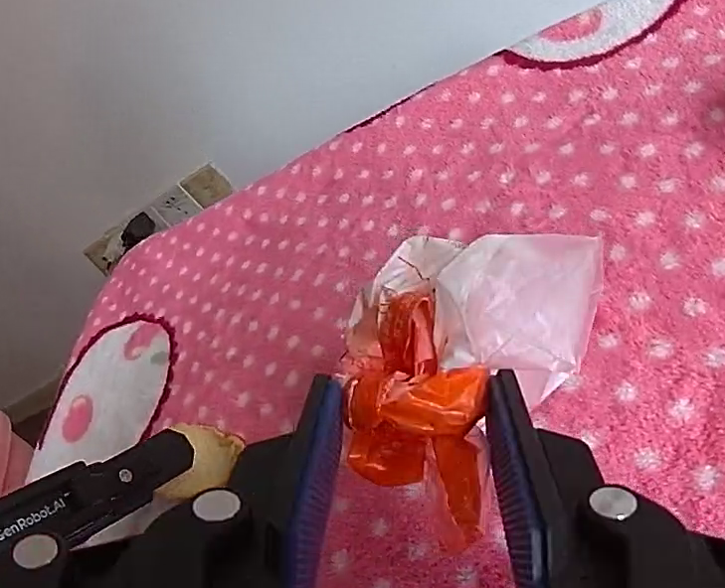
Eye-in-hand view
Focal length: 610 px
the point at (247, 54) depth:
0.935 metres.
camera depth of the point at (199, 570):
0.067 metres.
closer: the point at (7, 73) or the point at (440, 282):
The point at (440, 282).
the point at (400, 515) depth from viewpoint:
0.174 metres.
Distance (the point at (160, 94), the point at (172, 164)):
0.146 metres.
